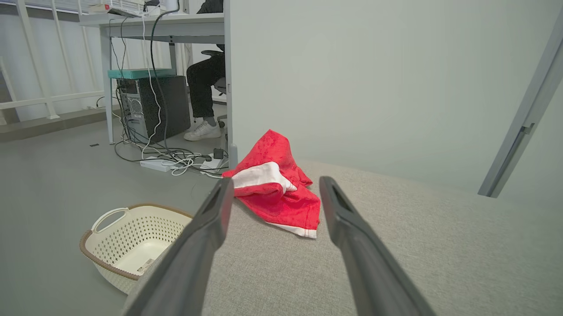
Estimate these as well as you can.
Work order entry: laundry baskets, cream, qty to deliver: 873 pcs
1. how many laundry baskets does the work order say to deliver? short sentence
The work order says to deliver 873 pcs.
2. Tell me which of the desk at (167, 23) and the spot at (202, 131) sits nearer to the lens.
desk
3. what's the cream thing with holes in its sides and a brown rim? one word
Basket
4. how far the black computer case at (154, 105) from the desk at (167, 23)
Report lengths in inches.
27.0
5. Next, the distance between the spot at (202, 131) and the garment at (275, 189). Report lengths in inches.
59.3
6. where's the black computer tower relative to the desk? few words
under the desk
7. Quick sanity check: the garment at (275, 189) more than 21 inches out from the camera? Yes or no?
no
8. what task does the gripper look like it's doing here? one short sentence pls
It looks like it's about to pick up the red and white cloth, possibly to put it in the basket.
